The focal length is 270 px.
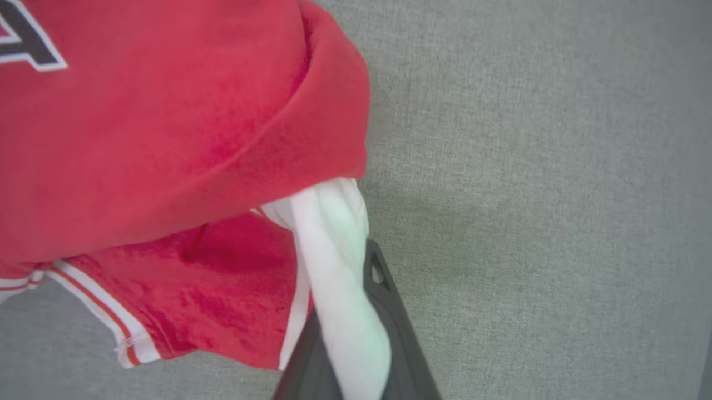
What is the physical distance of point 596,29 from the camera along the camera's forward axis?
0.18 meters

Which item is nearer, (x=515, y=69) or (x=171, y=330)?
(x=171, y=330)

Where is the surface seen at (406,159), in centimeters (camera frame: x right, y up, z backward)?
(3.0, 2.3, -15.6)

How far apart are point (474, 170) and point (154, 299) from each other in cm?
18.6

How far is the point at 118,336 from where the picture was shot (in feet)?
0.44

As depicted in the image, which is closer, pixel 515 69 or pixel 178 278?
pixel 178 278

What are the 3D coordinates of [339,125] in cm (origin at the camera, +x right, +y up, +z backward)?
(-0.5, 2.5, -9.3)

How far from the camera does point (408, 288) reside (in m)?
0.15

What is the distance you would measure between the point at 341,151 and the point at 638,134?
0.740 feet

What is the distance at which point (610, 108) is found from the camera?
18.0 cm

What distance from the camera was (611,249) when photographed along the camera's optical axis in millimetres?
172

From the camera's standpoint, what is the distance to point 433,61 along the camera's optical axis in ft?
0.53

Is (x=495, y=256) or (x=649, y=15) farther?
(x=649, y=15)

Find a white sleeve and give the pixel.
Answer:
(334, 244)

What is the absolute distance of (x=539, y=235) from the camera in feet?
0.54

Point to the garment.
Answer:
(167, 139)

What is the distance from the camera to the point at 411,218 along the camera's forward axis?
0.508 ft

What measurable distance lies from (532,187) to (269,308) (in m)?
0.17

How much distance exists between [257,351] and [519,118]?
0.657ft
